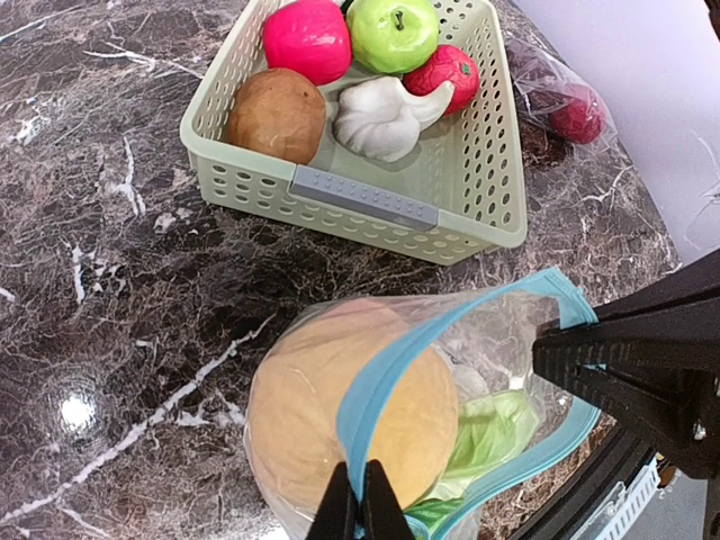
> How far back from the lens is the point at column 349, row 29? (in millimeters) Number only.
259
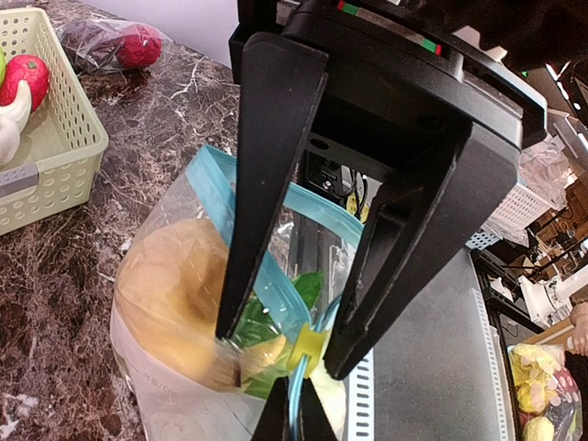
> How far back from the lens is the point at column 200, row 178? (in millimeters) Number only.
102
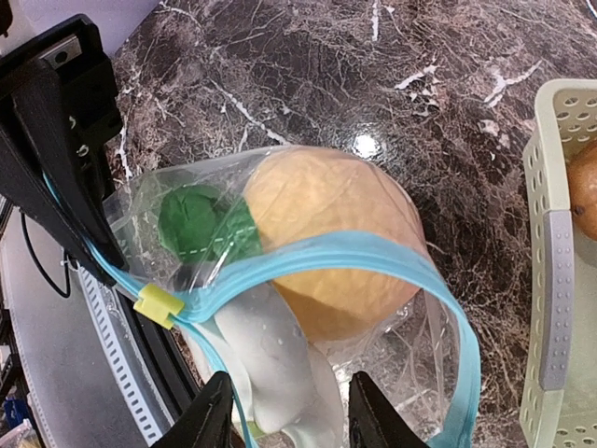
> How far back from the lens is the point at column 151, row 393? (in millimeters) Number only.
291
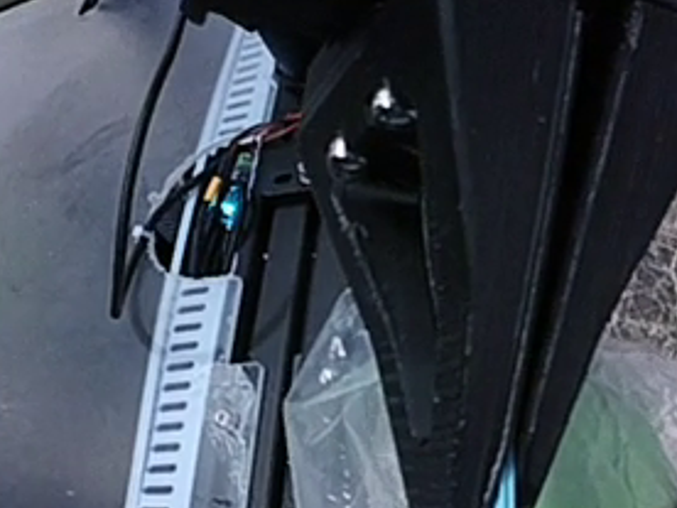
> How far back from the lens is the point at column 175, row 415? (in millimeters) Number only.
407
